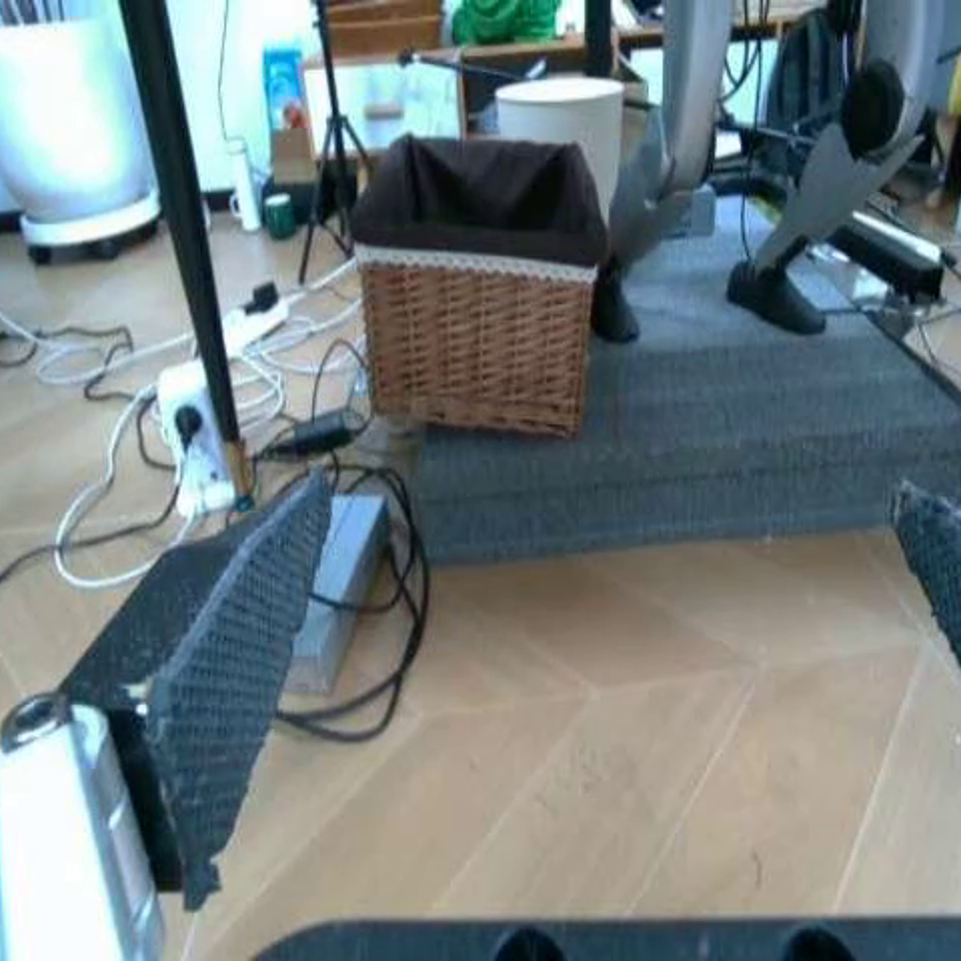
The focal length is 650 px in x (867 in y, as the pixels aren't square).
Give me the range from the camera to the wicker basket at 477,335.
About 840 millimeters.
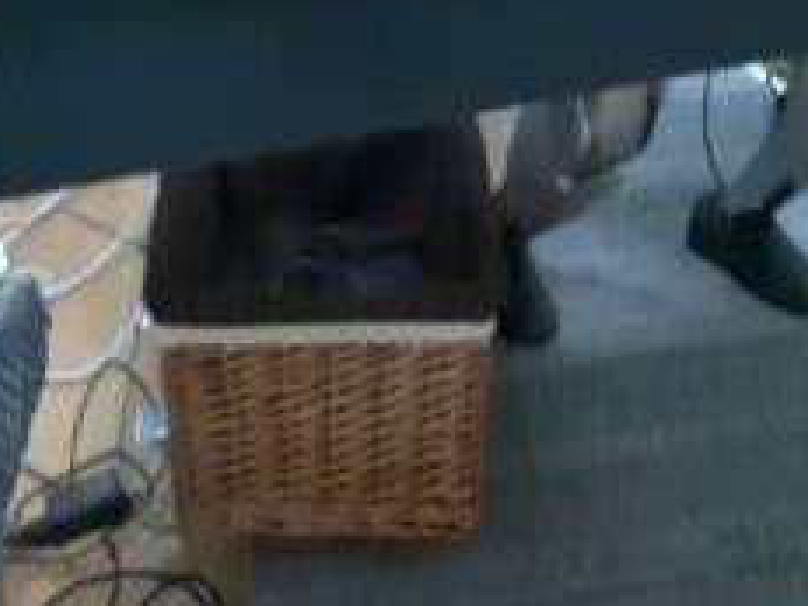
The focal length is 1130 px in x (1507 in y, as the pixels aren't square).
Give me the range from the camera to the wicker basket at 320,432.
About 1035 millimeters.
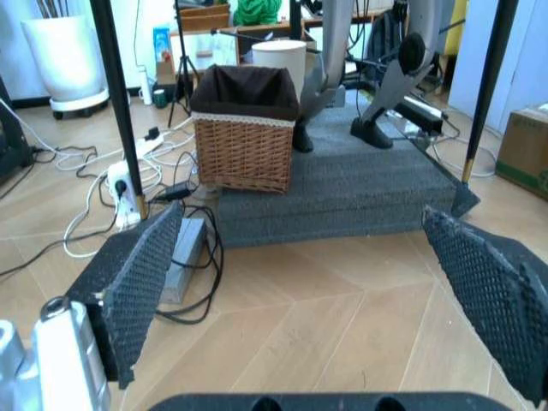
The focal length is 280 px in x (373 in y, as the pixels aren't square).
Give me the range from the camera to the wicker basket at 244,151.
About 847 millimeters.
